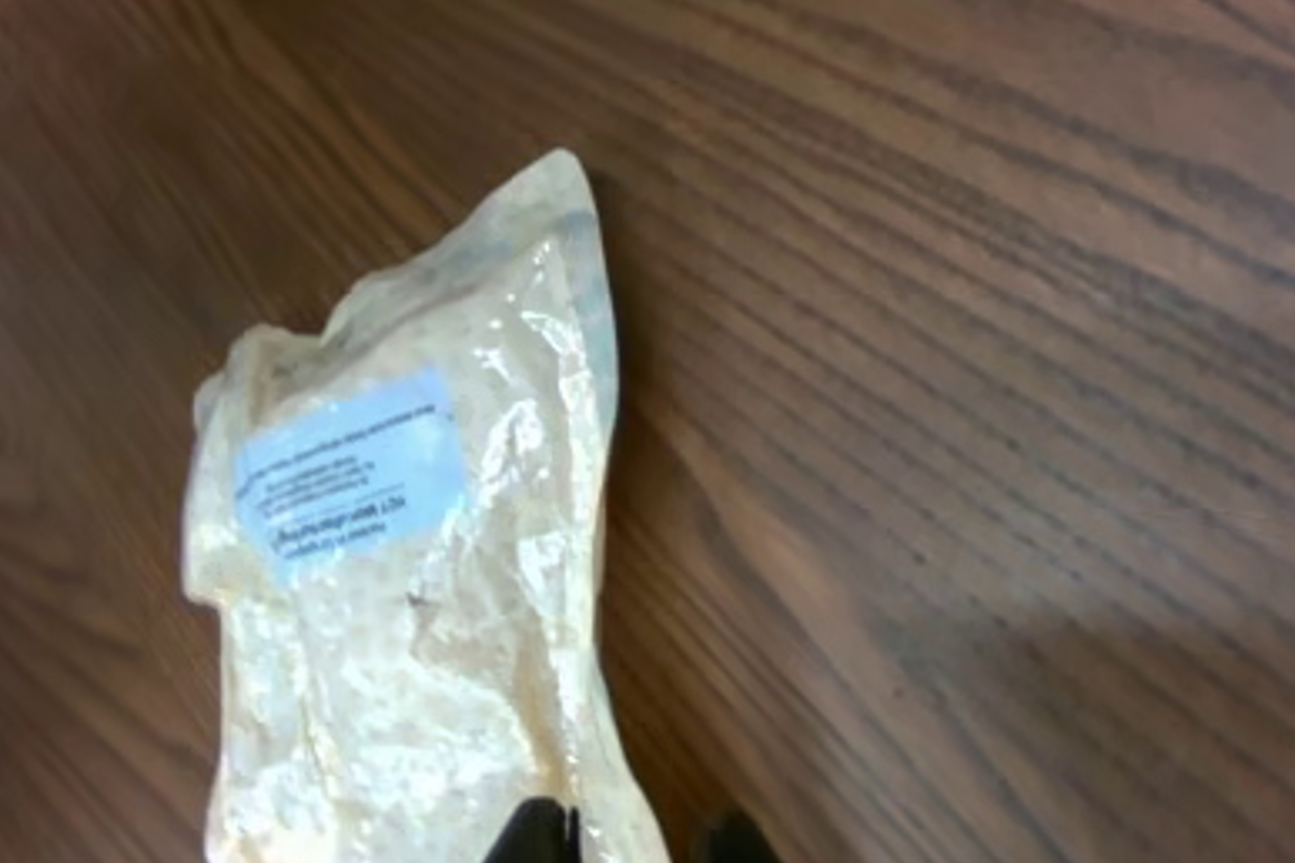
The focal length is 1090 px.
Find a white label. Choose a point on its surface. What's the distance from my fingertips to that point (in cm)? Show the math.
Where the fingertips would meet: pixel (661, 862), depth ≈ 9.5 cm
White label: pixel (349, 480), depth ≈ 23.6 cm
Forward = object depth − fingertip depth = 23.6 − 9.5 = 14.1 cm
Right of the fingertips ≈ -6.8 cm
Down from the fingertips ≈ -3.1 cm
Straight-line distance = √(forward² + right² + down²) = √(14.1² + (-6.8)² + (-3.1)²) = 16.0 cm
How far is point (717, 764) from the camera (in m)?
0.227
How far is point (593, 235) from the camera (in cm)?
22.8
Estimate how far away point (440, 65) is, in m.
0.269
